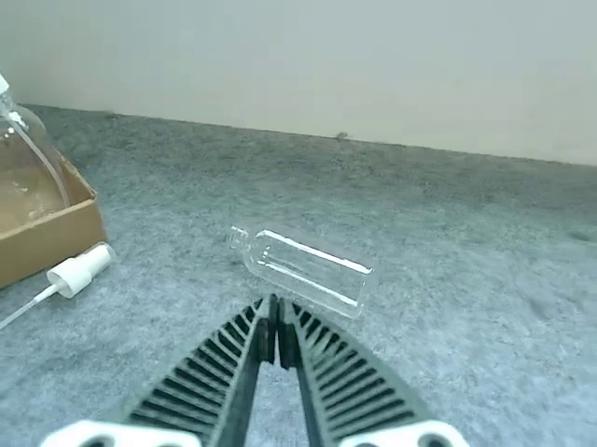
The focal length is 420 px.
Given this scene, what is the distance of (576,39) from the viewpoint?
0.384 m

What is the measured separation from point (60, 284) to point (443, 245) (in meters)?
0.288

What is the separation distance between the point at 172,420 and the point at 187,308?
0.219 m

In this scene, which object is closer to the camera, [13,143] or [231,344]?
[231,344]

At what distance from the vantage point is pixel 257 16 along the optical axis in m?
0.400

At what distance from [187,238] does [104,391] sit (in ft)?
0.425

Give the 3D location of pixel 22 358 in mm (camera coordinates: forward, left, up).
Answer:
(252, 172, -81)

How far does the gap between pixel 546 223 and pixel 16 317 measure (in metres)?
0.428

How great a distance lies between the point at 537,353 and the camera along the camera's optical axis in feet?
0.926

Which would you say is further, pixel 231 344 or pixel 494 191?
pixel 494 191

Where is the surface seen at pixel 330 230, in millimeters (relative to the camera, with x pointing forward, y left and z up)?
(358, -18, -5)

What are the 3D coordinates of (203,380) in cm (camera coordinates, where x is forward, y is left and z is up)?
(9.0, 2.2, -3.3)

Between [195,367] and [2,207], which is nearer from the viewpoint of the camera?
[195,367]

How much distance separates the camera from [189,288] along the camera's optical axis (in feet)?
0.987

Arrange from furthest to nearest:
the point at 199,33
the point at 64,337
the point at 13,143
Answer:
1. the point at 199,33
2. the point at 13,143
3. the point at 64,337

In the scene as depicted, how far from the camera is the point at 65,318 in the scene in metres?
0.274

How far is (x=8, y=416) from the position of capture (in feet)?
0.740

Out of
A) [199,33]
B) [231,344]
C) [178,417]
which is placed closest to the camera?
[178,417]

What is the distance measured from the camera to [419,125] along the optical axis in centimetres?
45.8

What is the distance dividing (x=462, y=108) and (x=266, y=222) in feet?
0.796

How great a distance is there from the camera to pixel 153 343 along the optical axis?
10.47 inches

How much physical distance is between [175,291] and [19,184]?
19.5cm

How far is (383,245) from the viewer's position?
349mm
